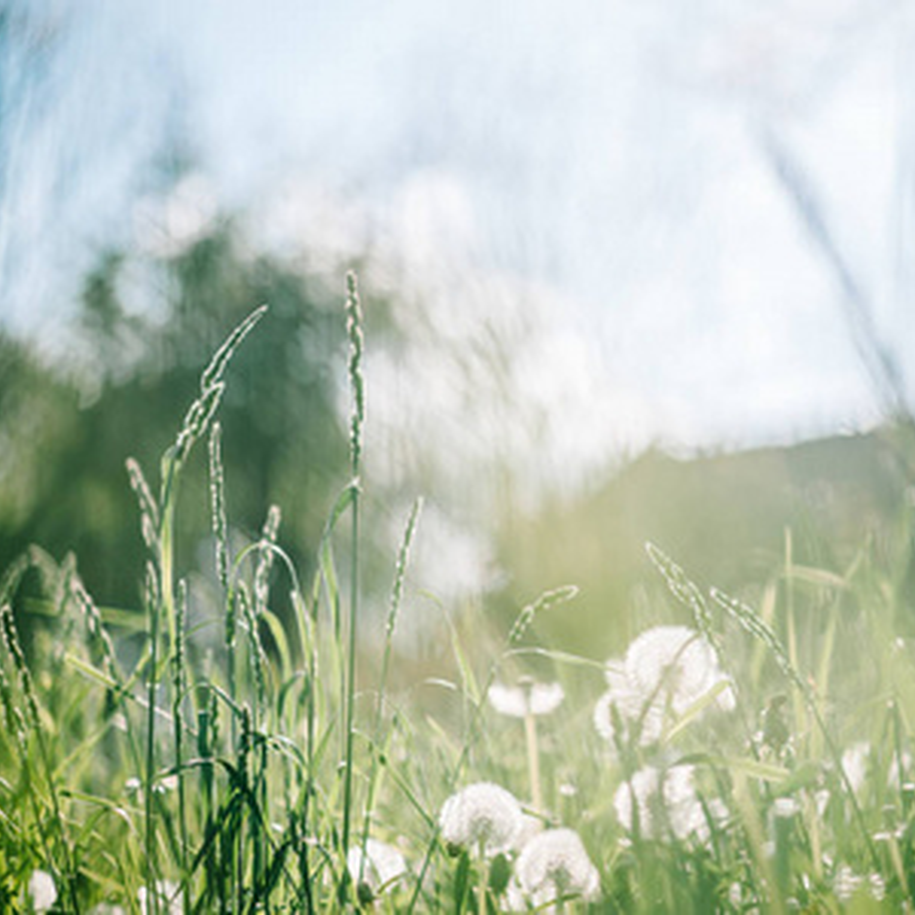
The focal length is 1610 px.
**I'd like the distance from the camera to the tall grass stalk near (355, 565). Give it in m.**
~0.773 meters

